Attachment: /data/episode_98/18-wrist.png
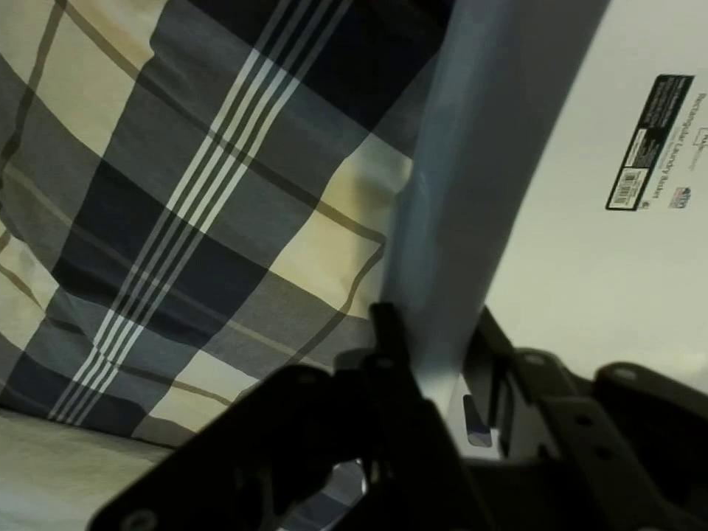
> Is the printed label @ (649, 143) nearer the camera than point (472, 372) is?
no
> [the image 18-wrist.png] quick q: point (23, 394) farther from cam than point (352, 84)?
yes
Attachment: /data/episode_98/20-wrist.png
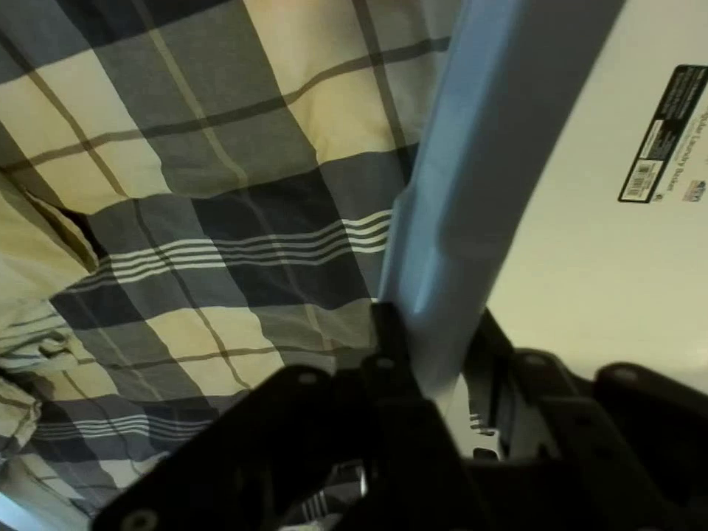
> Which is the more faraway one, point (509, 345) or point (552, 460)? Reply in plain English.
Point (509, 345) is further away.
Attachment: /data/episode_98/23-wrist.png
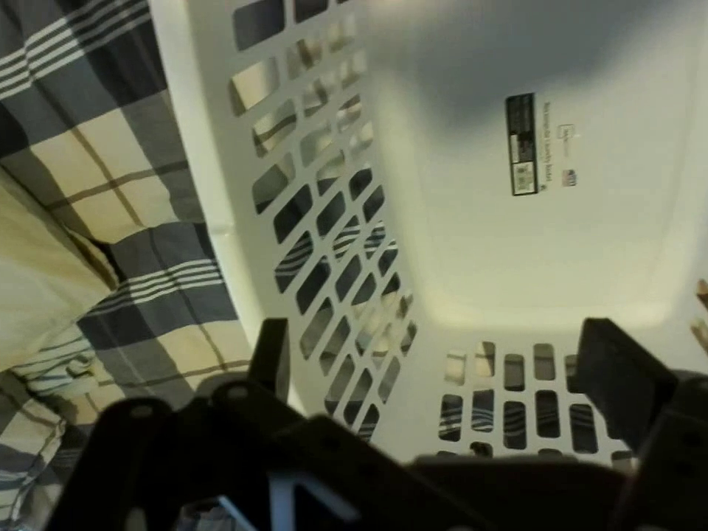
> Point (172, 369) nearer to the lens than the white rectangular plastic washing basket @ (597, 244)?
no
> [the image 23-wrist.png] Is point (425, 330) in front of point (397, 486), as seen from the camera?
no
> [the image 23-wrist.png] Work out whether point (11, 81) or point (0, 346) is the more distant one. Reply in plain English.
That's point (0, 346).
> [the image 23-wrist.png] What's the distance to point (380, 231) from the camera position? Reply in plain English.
Approximately 574 mm.
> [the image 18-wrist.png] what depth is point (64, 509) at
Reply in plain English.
648 mm.
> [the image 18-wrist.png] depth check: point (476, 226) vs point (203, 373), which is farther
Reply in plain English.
Point (203, 373) is further away.
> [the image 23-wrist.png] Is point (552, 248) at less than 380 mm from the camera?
no
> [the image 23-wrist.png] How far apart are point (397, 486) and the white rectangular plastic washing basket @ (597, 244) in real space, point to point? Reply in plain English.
That's roughly 526 mm.
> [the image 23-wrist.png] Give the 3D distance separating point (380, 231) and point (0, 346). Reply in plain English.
It's about 592 mm.
